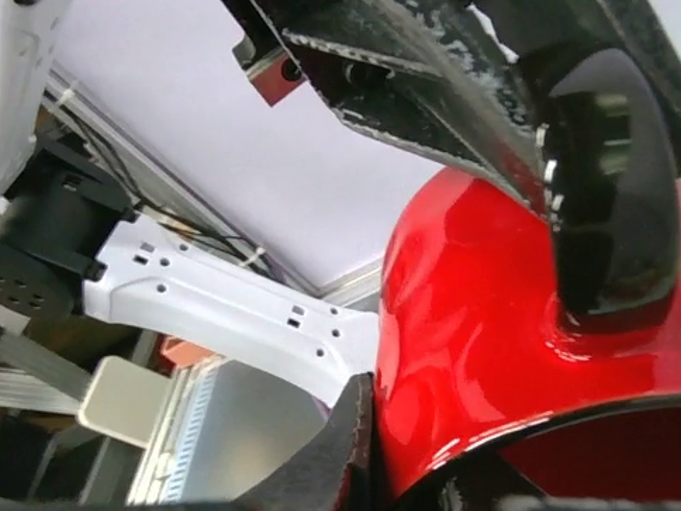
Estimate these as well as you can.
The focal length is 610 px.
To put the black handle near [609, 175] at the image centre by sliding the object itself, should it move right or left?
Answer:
Left.
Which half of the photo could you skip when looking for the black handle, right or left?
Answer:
Left.
